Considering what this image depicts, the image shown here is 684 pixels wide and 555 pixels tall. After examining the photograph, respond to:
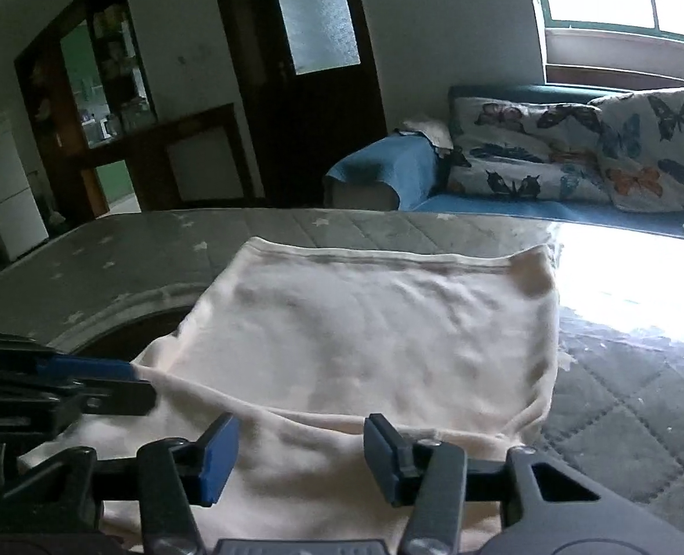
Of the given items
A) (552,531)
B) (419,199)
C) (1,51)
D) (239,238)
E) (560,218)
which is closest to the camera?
(552,531)

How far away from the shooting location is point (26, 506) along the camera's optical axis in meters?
0.052

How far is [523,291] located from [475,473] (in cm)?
23.6

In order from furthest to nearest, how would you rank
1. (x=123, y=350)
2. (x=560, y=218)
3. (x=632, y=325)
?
(x=560, y=218) > (x=123, y=350) > (x=632, y=325)

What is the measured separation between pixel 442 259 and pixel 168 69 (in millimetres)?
2781

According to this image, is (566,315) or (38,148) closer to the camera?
(566,315)

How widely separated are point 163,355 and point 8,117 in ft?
14.197

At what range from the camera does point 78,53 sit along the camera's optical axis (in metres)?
3.233

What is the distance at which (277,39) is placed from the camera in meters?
2.320

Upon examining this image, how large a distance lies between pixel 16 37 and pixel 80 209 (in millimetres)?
2146

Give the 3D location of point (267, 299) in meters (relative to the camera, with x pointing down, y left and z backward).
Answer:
(0.018, 0.061, -0.350)

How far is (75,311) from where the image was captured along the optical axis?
40.7cm

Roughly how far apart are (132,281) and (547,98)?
1659 mm

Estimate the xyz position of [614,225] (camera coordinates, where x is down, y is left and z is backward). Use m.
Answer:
(-0.174, -0.824, -1.111)

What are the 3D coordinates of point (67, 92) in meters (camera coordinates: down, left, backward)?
(-1.967, 2.696, -3.432)

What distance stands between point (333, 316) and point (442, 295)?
3.18 inches

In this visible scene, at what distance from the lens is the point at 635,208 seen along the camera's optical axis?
1.200m

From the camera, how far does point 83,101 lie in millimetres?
3662

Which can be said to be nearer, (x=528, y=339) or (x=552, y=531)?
(x=552, y=531)

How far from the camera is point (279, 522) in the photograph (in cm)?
16.3

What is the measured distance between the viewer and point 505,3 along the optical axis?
1465mm

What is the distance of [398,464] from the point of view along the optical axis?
0.097 metres
